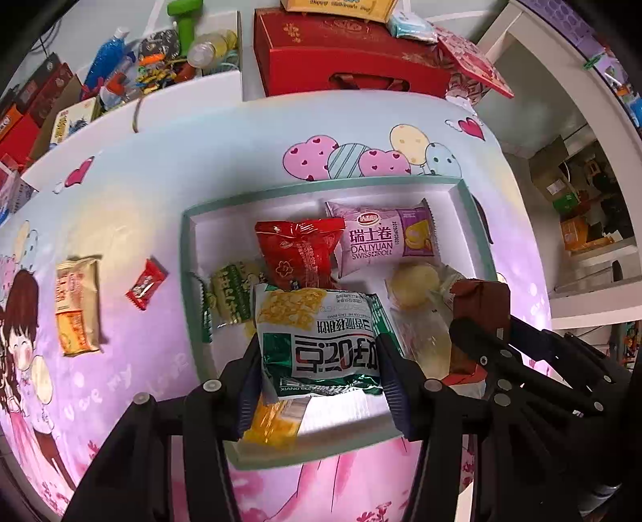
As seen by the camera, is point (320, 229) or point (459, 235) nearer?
point (320, 229)

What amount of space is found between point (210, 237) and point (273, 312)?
0.137 m

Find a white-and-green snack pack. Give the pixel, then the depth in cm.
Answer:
(321, 341), 9.7 cm

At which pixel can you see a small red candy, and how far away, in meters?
(147, 283), 0.180 meters

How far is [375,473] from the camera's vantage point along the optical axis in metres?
0.186

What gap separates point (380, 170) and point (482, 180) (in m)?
0.157

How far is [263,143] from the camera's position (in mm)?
234

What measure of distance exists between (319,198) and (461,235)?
0.164 metres

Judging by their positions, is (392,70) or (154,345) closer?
(154,345)

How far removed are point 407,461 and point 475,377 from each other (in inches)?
5.51

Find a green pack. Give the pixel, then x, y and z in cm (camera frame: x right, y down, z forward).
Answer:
(231, 295), at (-6.7, 1.5, 17.9)

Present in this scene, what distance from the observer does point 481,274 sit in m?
0.229

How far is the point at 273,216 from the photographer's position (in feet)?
0.711

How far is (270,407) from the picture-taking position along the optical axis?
146mm

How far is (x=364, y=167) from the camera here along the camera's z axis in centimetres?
24.4

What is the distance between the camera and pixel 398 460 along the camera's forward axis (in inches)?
7.50

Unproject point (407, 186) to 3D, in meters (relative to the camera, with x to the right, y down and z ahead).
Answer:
(0.088, -0.090, 0.226)

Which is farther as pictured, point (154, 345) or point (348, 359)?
point (154, 345)

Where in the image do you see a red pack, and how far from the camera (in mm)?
[299,253], 166 mm

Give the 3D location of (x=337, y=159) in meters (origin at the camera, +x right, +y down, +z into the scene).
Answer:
(0.019, -0.124, 0.241)

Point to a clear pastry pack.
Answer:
(413,287)

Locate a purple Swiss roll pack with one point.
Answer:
(385, 241)

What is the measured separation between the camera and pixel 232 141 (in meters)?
0.230
